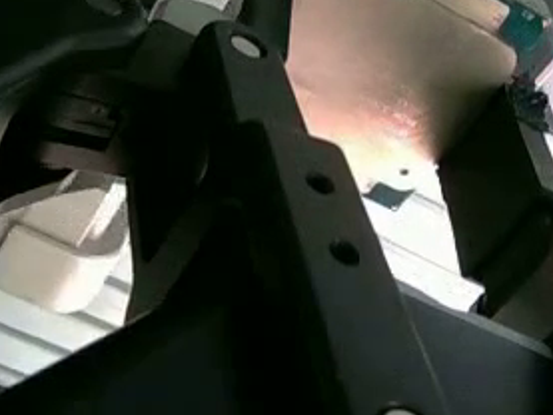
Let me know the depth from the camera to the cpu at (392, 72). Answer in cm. roughly 14.2 centimetres
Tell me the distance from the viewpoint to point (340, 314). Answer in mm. roughly 72 millimetres
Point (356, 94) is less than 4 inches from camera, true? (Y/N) N
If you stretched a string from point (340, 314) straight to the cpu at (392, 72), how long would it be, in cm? roughly 8.0 centimetres
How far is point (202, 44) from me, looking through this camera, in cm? roughly 10.8 centimetres
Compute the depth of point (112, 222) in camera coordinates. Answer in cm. roughly 28.4 centimetres
